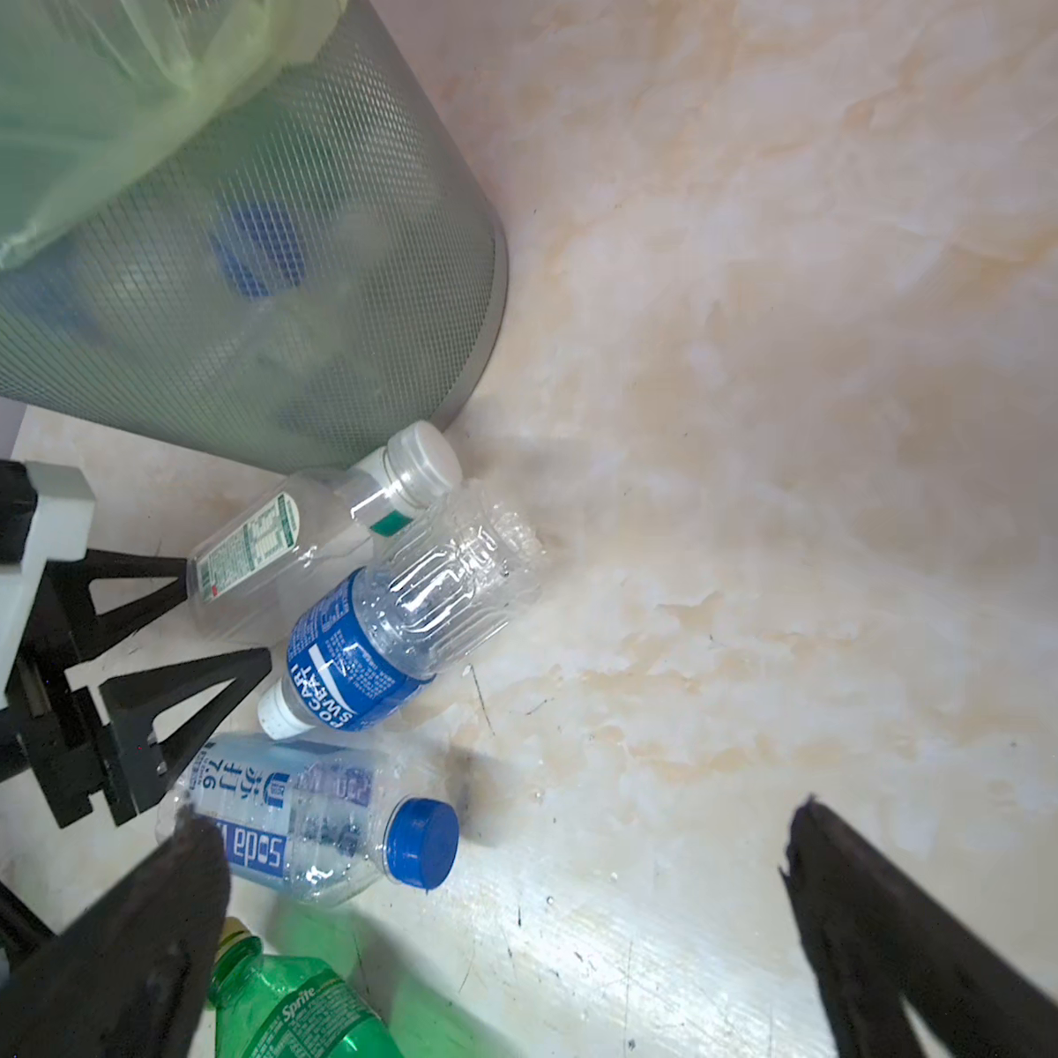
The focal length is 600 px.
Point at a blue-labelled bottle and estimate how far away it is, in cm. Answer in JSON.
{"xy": [450, 578], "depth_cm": 25.9}
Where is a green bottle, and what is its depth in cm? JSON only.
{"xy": [292, 1011], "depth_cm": 24.1}
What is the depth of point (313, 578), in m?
0.31
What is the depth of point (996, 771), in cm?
20.0
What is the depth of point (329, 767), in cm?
27.5
